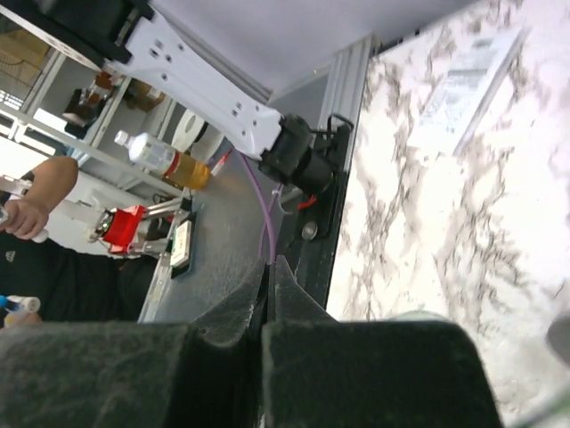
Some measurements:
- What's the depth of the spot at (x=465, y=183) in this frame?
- 395 millimeters
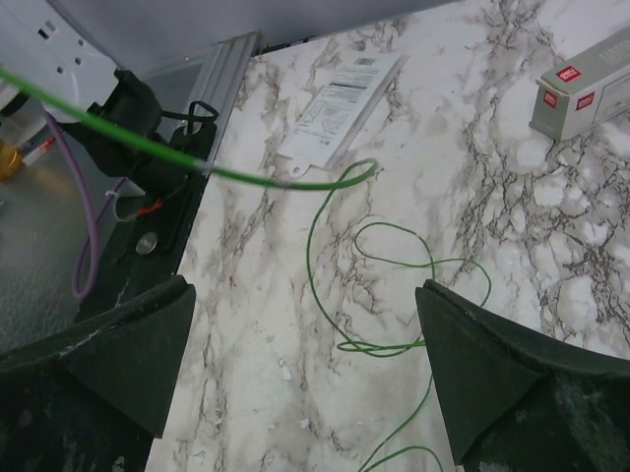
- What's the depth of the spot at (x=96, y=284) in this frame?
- 456 millimeters
